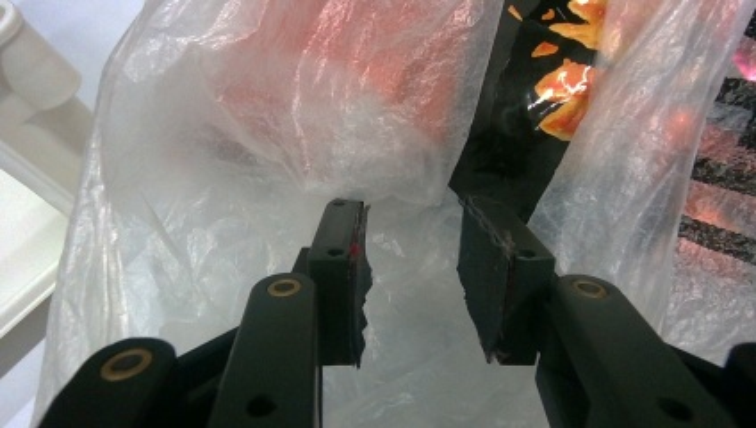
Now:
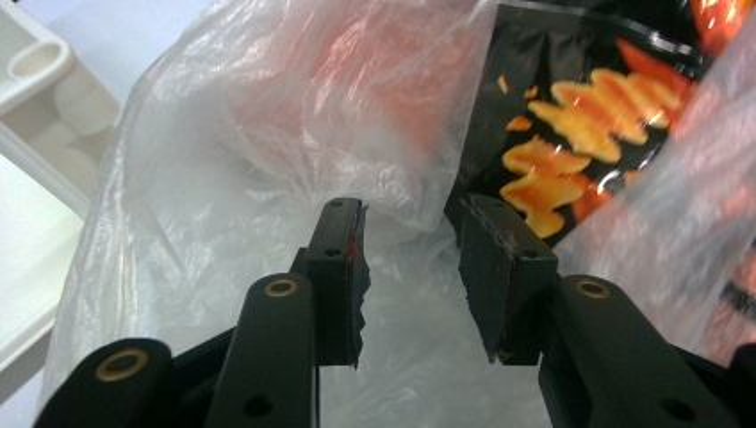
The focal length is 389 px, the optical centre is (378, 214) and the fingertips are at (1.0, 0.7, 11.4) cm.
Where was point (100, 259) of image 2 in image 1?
[81, 261]
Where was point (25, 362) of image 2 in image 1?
[21, 334]
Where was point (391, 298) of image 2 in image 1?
[393, 273]
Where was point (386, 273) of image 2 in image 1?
[387, 248]
